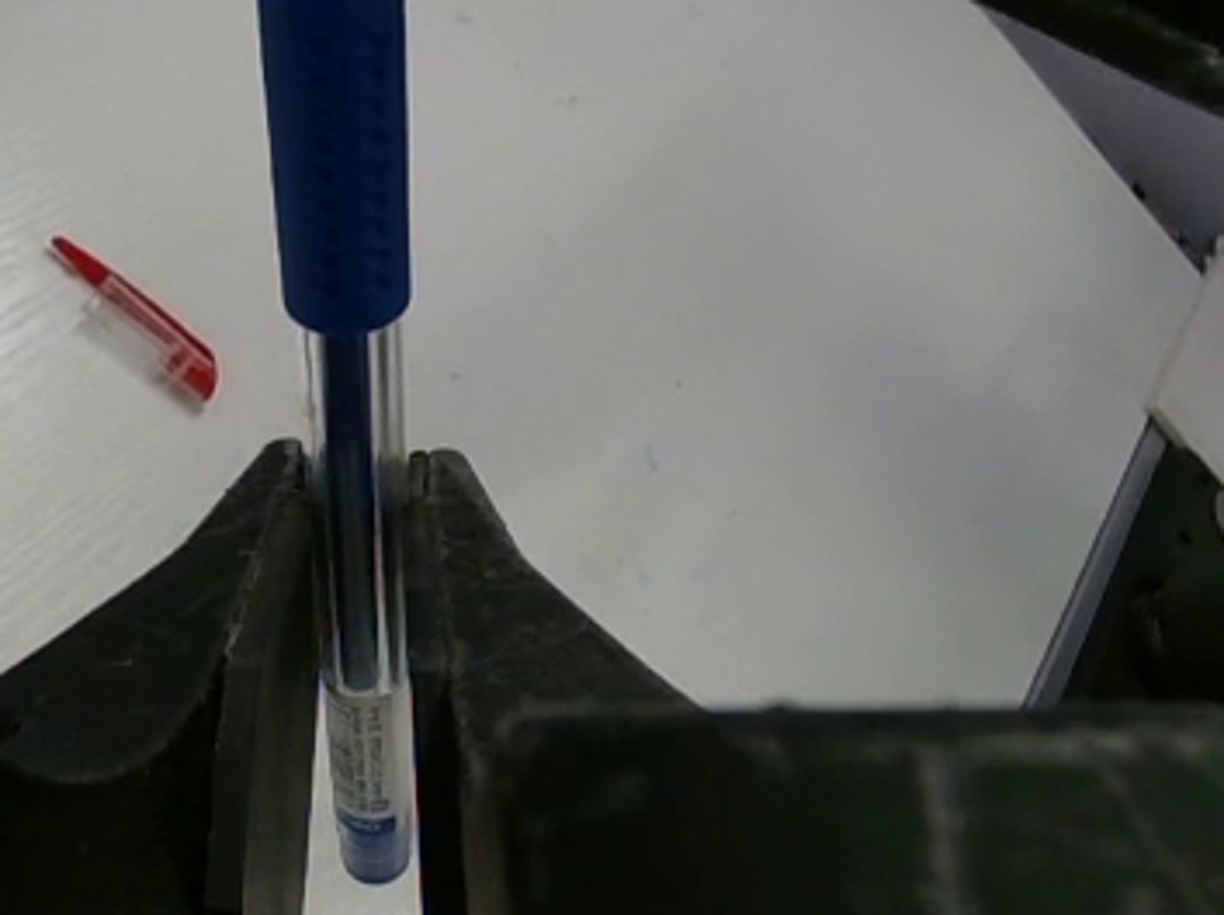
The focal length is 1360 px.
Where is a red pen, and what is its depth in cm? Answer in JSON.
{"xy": [175, 348], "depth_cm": 32.0}
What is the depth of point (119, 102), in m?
0.346
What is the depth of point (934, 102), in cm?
57.0
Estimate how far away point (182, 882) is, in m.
0.067
